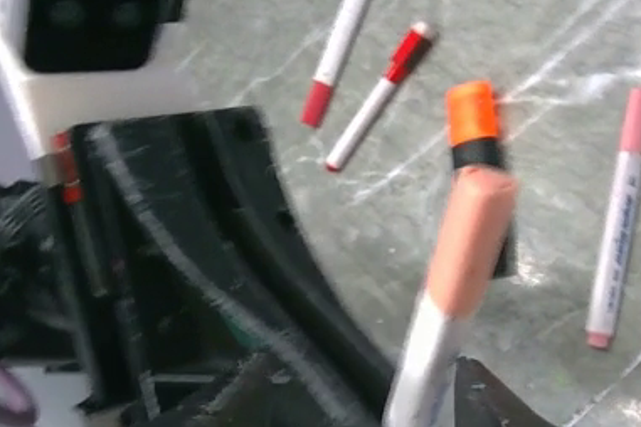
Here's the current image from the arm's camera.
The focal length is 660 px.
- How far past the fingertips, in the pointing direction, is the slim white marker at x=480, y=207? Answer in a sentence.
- The gripper's remaining advance to be level with the slim white marker at x=480, y=207 is 1.4 centimeters.
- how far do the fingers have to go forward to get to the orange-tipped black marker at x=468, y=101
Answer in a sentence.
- In the gripper's forward direction, the gap from the tips to the orange-tipped black marker at x=468, y=101 measures 22.9 centimeters.
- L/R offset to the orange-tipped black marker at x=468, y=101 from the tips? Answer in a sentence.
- Centering the tool tip on the orange-tipped black marker at x=468, y=101 calls for a sideways translation of 5.0 centimeters to the right.
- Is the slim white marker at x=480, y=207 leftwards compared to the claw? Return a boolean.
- False
